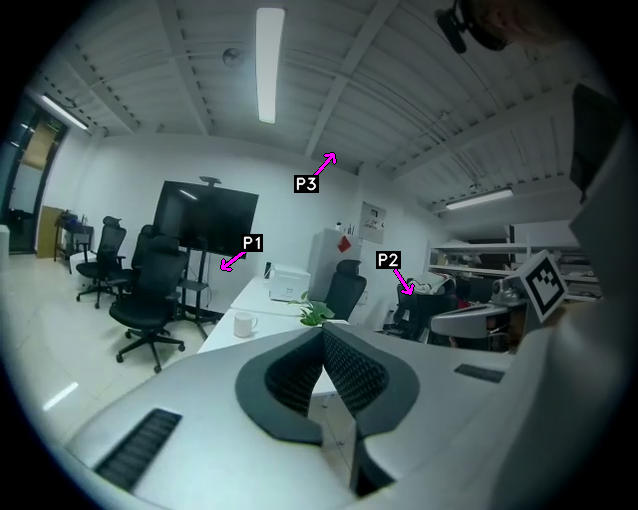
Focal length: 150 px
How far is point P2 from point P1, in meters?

2.67 meters

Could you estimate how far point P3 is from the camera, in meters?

2.24 meters

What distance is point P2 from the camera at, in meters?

1.98 meters

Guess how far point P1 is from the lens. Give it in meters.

1.81 meters

